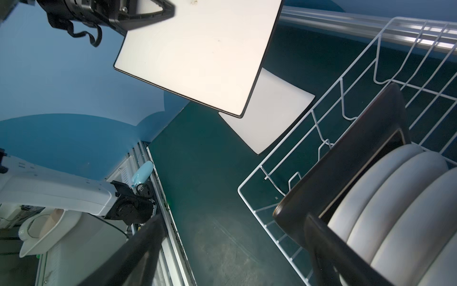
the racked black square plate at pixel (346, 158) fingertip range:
15.1 cm
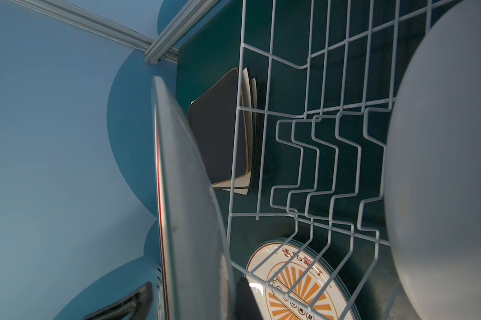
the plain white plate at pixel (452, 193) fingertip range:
11.2 cm
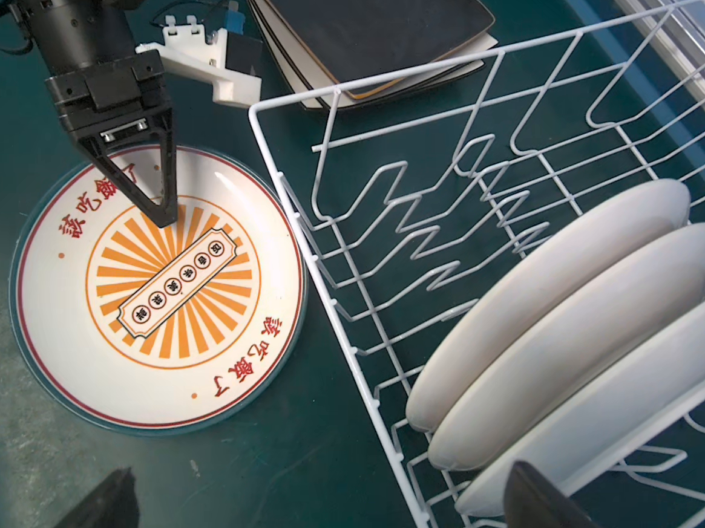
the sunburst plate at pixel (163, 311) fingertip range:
23.4 cm
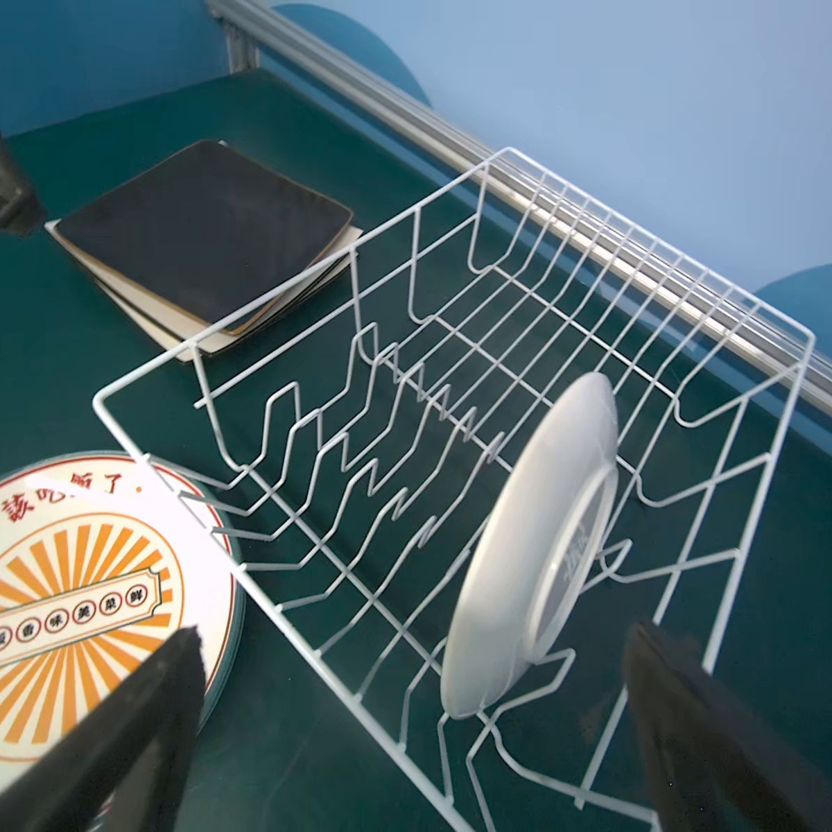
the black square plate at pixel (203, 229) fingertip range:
44.4 cm
